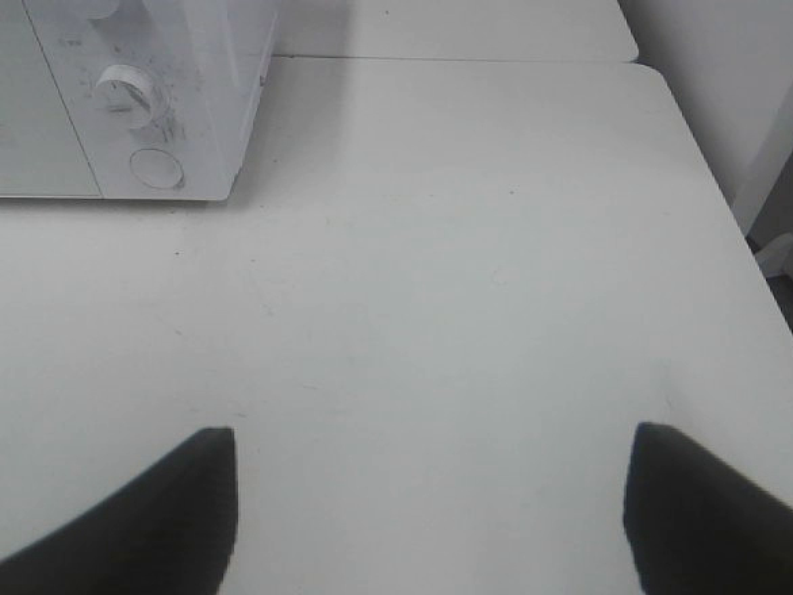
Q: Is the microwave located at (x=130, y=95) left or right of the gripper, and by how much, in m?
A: 0.181 m to the left.
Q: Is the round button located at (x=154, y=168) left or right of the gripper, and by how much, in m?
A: 0.191 m to the left.
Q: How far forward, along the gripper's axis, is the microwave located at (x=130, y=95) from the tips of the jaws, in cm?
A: ~34.6 cm.
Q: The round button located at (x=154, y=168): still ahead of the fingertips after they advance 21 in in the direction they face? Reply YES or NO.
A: NO.
